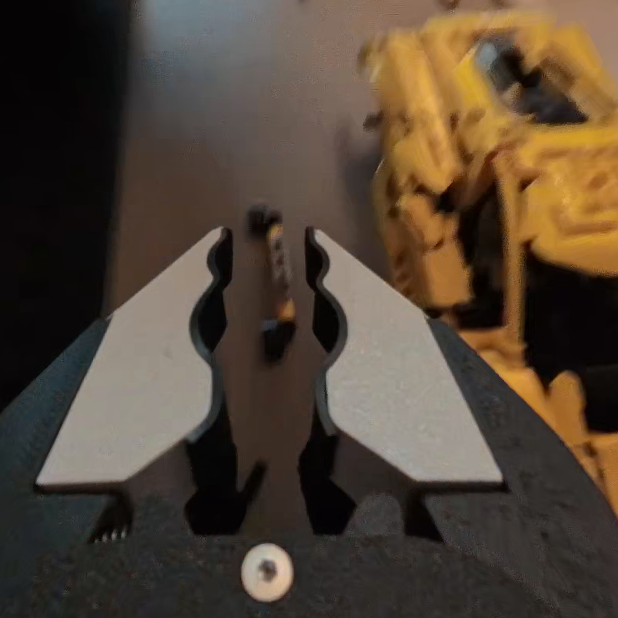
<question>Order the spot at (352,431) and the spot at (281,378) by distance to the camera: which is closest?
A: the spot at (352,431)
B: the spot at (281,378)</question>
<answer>A</answer>
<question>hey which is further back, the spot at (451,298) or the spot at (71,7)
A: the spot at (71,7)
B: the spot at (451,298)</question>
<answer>A</answer>
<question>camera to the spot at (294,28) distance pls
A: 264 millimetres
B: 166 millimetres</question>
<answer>A</answer>
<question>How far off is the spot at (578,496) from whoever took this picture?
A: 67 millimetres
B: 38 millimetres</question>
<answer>A</answer>
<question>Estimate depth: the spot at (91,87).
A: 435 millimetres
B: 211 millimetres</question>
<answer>B</answer>
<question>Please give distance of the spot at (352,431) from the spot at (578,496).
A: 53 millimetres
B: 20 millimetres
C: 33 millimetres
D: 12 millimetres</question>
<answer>C</answer>
